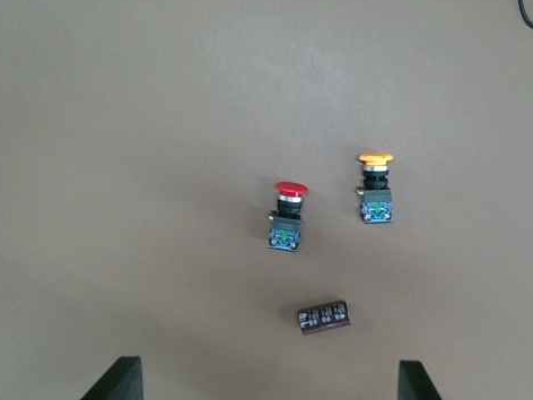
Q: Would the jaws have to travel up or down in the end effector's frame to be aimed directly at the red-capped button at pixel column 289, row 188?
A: up
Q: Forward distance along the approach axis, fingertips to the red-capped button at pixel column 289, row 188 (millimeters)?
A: 355 millimeters
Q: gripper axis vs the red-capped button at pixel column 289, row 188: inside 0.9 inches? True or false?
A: false
